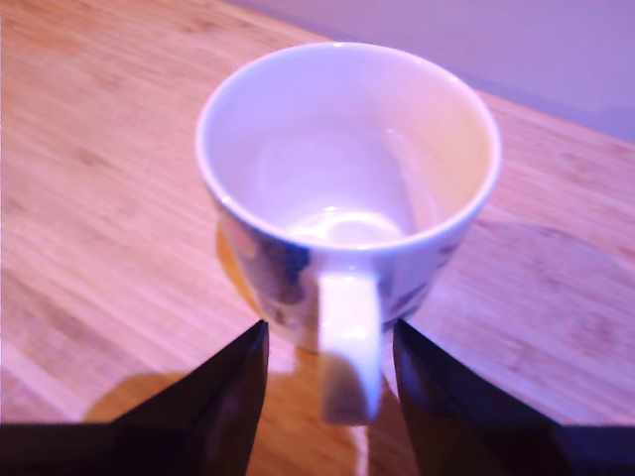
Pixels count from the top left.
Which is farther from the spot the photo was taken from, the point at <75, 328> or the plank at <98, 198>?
The plank at <98, 198>

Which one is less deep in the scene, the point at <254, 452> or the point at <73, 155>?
The point at <254, 452>

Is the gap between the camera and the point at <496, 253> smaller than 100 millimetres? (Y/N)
N

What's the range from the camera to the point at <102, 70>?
286 millimetres

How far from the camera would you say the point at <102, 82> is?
278 millimetres

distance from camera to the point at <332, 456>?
157 millimetres

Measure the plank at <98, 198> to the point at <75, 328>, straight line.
70 millimetres

